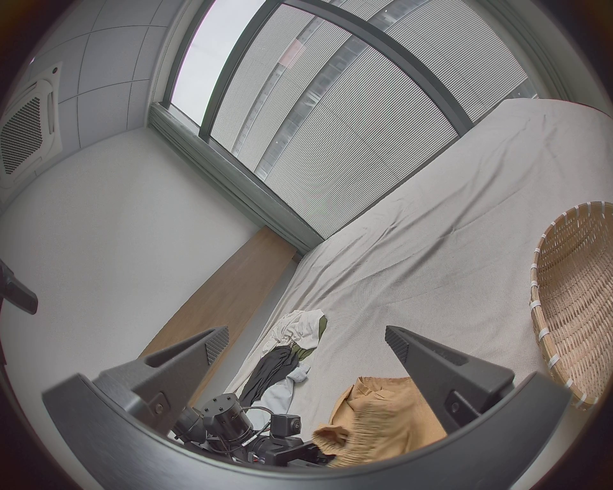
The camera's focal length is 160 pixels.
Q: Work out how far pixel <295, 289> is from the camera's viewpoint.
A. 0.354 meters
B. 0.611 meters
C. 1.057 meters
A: C
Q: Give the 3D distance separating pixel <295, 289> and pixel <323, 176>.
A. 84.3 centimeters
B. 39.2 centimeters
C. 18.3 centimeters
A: A
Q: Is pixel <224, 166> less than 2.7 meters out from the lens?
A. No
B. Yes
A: B
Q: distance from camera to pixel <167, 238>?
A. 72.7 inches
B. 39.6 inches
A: B
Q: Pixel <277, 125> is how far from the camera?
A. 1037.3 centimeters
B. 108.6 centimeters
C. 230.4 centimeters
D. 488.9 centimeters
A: B
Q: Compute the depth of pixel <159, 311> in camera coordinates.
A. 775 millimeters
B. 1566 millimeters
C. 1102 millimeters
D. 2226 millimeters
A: A
